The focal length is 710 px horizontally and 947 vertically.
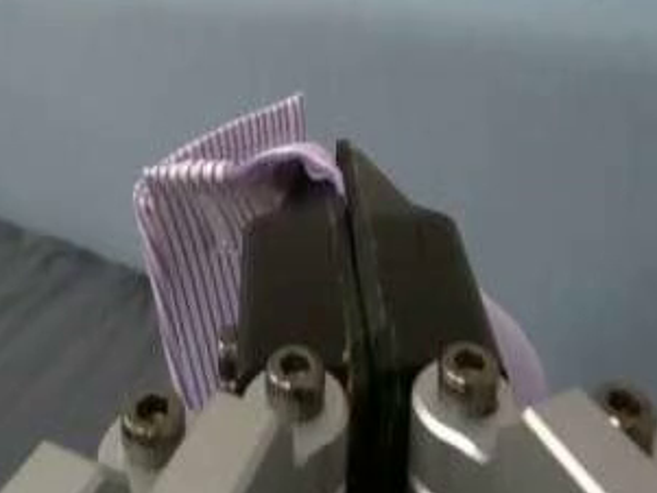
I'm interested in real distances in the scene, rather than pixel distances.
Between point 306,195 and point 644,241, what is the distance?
0.571 meters

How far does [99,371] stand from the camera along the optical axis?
90.0cm

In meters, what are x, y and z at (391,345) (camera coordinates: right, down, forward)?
(0.008, 0.010, 0.099)

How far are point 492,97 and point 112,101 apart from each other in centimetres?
49.8

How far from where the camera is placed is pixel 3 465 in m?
0.806

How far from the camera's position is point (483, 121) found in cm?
65.2

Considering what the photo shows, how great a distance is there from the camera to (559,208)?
660 millimetres

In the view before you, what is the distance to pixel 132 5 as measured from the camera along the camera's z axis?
80.7 cm

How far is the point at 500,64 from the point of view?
62.1cm

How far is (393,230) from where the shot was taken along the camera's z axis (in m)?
0.119

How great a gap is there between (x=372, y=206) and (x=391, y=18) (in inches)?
21.98

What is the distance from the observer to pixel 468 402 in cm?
9.1

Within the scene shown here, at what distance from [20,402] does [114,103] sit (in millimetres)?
308

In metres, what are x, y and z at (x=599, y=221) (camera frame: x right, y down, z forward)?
(0.237, -0.018, 0.648)

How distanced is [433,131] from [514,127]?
7.7 centimetres

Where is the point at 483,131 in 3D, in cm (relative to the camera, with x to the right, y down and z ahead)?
(13.9, -7.9, 65.8)

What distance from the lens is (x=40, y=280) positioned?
40.94 inches
